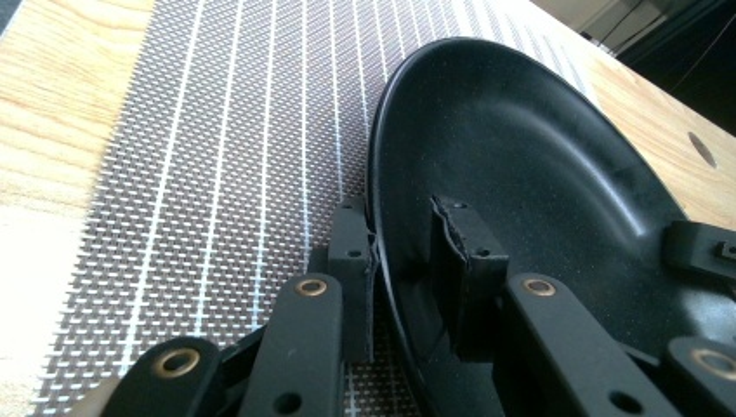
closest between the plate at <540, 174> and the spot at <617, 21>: the plate at <540, 174>
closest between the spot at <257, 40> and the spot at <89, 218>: the spot at <89, 218>
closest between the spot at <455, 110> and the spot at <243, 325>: the spot at <243, 325>
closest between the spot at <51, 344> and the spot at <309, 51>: the spot at <51, 344>
